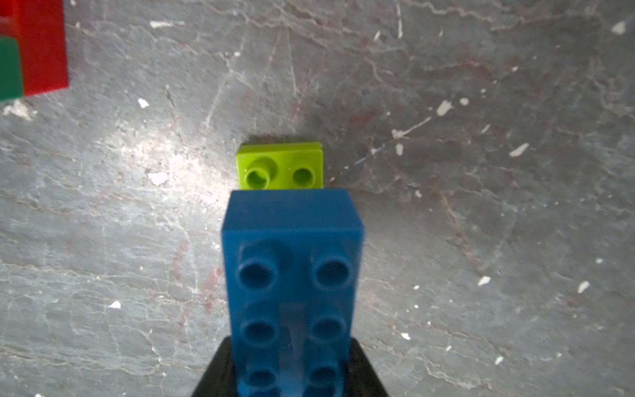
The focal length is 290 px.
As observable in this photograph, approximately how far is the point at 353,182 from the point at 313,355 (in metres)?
0.063

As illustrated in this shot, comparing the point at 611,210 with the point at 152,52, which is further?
the point at 611,210

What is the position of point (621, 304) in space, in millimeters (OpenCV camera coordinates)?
(155, 50, 165)

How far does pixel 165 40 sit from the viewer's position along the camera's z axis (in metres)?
0.092

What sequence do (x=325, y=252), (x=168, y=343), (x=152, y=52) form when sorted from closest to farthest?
(x=325, y=252)
(x=152, y=52)
(x=168, y=343)

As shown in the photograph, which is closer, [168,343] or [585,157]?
[585,157]

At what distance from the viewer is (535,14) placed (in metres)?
0.100

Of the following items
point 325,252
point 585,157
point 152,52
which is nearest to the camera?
point 325,252

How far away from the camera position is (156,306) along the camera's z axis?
0.465 ft

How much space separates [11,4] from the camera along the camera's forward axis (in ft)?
0.229

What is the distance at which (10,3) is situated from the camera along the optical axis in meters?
0.070

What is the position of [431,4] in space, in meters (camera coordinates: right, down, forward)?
(0.037, -0.059, 0.096)

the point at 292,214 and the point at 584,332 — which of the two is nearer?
the point at 292,214

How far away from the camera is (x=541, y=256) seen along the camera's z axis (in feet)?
0.480

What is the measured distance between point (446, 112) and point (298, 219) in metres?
0.077

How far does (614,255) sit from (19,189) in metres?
0.265

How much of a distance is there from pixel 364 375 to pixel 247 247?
0.044 m

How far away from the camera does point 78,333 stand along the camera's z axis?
5.75 inches

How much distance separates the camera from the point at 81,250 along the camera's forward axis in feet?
0.409

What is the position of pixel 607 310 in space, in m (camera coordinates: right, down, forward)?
(0.149, 0.053, 0.166)

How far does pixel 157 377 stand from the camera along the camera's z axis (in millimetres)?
165

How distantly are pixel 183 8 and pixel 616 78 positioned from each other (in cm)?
15.4

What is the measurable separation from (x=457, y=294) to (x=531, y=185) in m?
0.058
